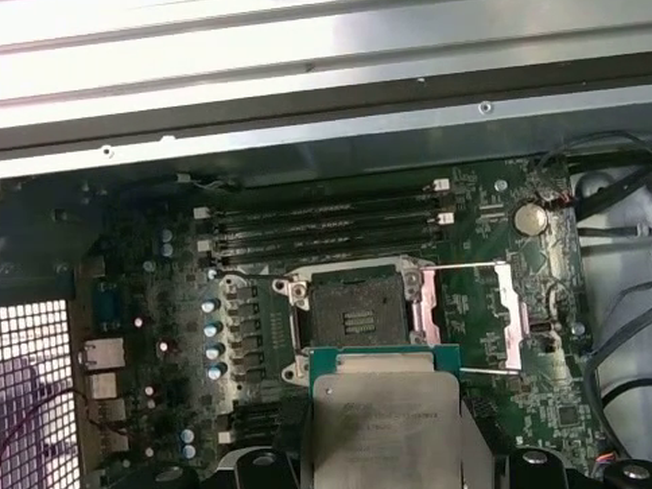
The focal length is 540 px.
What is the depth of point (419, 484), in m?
0.157
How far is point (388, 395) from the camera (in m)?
0.160
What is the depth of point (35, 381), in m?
0.266
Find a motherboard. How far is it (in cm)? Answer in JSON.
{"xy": [226, 279], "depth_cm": 33.7}
